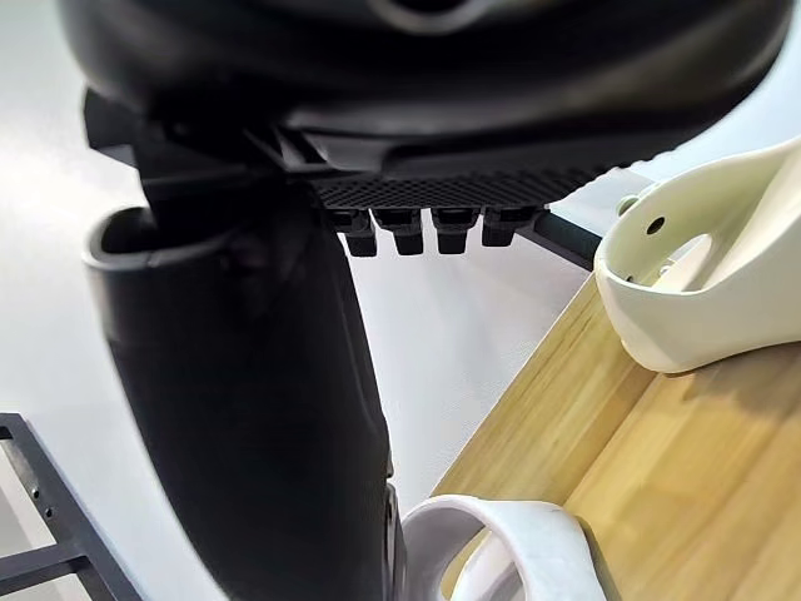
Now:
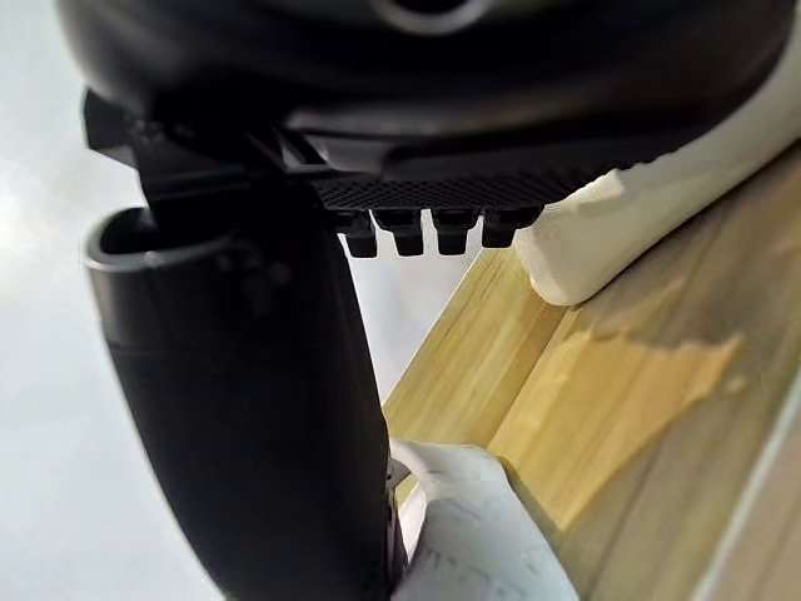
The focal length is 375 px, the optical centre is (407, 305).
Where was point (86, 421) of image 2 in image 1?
hidden
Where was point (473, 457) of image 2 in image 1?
[565, 543]
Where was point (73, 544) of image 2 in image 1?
hidden
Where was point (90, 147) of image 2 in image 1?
on the gripper
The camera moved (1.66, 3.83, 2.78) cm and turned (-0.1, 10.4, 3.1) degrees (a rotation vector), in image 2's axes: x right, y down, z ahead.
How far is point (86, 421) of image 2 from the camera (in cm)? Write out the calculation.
Same point in image 1: hidden, so can't triangulate
Estimated depth ≈ 29.4 cm
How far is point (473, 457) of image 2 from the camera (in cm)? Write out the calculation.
Same point in image 1: (565, 543)
Lens distortion: small
Without the rotation = (565, 543) rotated by (0.1, -10.4, -3.1) degrees = (501, 522)
Parallax in y = 522 - 457 = 65 px
Pixels from centre = 522 - 305 = 217 px
Depth = (focal length * move down - pixels from centre * move ahead) / parallax = (375 * 3.83 - 217 * 2.78) / 65 = (1436.25 - 603.26) / 65 = 832.99 / 65 = 12.8 cm
